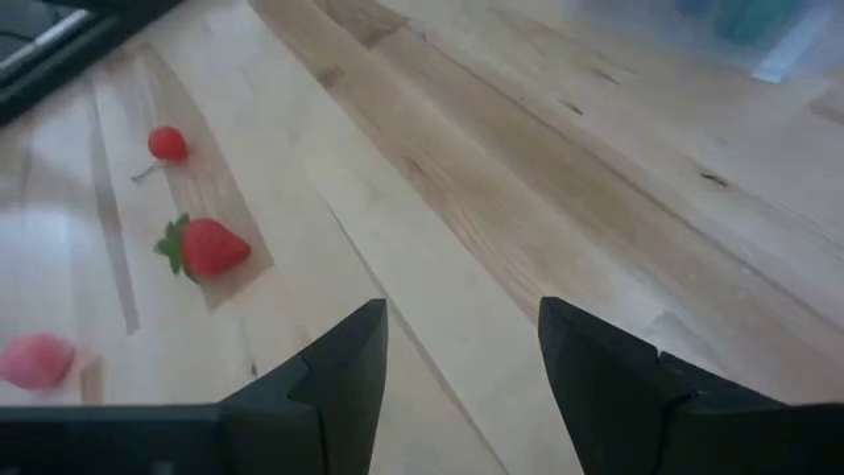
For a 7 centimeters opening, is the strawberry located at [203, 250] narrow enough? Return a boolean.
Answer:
True
